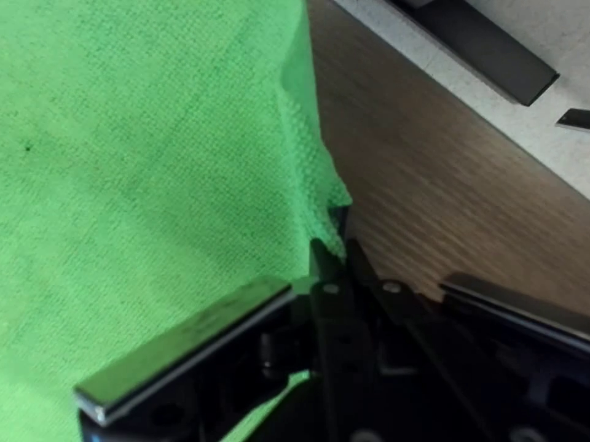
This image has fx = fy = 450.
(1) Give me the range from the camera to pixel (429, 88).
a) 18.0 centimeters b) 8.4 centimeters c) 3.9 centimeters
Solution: a)
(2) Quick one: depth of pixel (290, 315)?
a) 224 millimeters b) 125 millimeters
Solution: b)
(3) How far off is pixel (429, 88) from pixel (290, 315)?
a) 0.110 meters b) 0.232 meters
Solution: a)
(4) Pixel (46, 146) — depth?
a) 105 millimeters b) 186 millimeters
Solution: b)
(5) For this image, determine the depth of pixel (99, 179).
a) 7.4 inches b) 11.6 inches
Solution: a)
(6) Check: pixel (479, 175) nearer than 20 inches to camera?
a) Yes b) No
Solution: a)
